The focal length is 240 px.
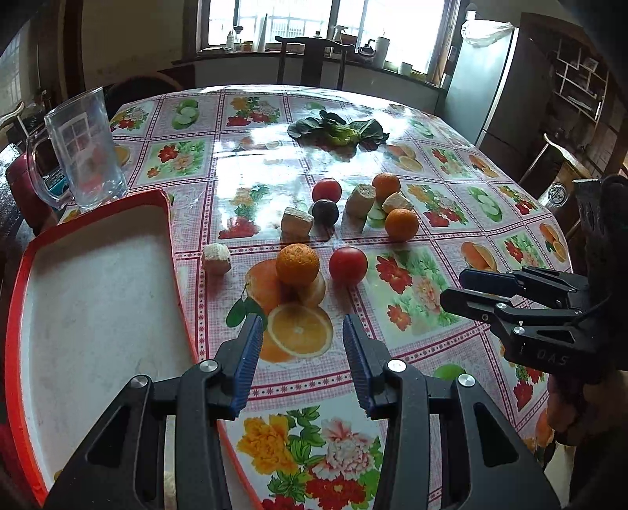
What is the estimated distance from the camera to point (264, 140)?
1.119 ft

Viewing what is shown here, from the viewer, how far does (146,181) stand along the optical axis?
26.7 centimetres

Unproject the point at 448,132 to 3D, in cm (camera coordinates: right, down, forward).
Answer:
(38.2, -32.7, 48.4)

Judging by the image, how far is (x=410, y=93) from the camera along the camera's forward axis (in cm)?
131.5

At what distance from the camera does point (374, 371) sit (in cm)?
7.5

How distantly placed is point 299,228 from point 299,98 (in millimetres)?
352

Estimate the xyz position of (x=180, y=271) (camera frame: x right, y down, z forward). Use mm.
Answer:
(-105, 12, 190)

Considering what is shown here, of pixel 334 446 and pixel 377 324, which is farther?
pixel 377 324

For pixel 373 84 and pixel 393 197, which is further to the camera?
pixel 373 84

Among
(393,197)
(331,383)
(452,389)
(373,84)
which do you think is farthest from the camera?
(373,84)

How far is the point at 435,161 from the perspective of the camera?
389 mm

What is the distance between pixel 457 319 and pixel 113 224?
1.193ft

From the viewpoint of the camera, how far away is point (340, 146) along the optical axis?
359 mm

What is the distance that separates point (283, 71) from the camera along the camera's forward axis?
43.54 inches

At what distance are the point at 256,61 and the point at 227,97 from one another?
1149 millimetres

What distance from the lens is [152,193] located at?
0.211 metres

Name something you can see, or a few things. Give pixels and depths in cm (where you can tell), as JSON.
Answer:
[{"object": "glossy floral tablecloth", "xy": [411, 298], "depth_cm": 20.0}, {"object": "red-rimmed rectangular tray", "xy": [98, 275], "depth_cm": 16.9}, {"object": "clear plastic jug", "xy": [84, 149]}, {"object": "dark plum-like fruit", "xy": [324, 212], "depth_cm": 23.5}]

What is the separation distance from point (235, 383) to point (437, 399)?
0.068 m
